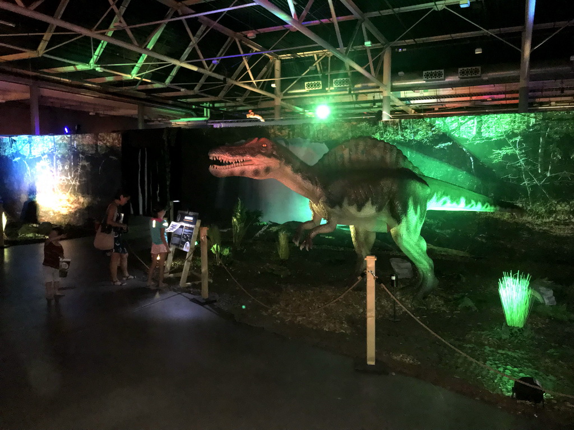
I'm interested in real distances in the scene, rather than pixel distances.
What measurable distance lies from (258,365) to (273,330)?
0.82 m

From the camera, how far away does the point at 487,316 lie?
4758 millimetres

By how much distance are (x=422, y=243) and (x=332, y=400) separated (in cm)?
284

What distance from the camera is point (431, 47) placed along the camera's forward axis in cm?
1000

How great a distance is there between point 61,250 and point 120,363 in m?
2.59

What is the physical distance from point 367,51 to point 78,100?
10.5 meters

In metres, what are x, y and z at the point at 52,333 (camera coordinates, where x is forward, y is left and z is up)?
(4.25, 2.62, -1.32)

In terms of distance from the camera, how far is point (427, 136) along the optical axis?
665cm

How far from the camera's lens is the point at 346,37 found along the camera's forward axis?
32.6 ft

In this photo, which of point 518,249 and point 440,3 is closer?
point 518,249

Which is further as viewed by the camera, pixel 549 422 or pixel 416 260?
pixel 416 260

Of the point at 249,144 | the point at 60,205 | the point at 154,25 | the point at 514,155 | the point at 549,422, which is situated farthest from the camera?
the point at 60,205

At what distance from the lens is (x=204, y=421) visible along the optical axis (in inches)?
107

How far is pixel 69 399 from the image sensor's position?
118 inches

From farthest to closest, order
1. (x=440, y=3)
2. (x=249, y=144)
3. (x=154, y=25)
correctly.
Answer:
1. (x=154, y=25)
2. (x=440, y=3)
3. (x=249, y=144)

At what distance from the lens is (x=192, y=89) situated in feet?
43.3

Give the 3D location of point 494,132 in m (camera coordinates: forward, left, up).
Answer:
(6.13, -3.34, 1.32)

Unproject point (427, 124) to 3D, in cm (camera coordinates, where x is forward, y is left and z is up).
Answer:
(663, -245, 158)

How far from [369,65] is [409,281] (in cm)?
750

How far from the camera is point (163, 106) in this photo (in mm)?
14703

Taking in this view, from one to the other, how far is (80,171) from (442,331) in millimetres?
10273

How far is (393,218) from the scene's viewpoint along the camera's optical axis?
5.11 meters

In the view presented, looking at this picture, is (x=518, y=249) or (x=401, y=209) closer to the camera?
(x=401, y=209)
